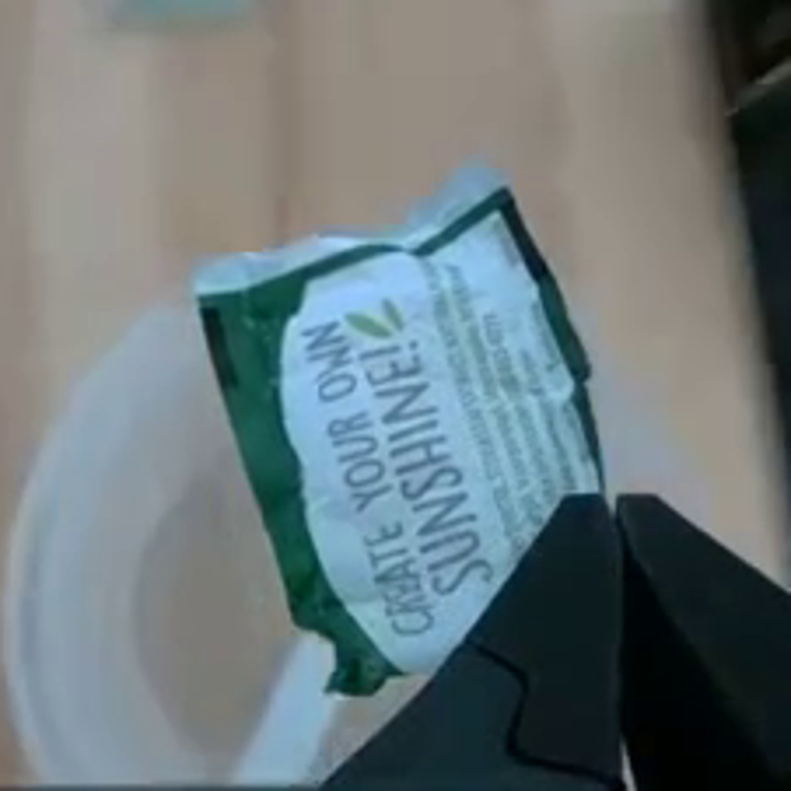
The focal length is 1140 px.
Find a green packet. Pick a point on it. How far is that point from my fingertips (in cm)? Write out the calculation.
Where the fingertips would meet: at (601, 533), depth ≈ 11.0 cm
Green packet: at (390, 337), depth ≈ 11.3 cm
Forward = object depth - fingertip depth = 11.3 - 11.0 = 0.3 cm
Right of the fingertips ≈ -2.1 cm
Down from the fingertips ≈ -1.9 cm
Straight-line distance = sqrt(forward^2 + right^2 + down^2) = sqrt(0.3^2 + (-2.1)^2 + (-1.9)^2) = 2.8 cm
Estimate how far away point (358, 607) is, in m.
0.109
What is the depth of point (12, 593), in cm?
19.7
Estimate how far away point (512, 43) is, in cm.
26.9
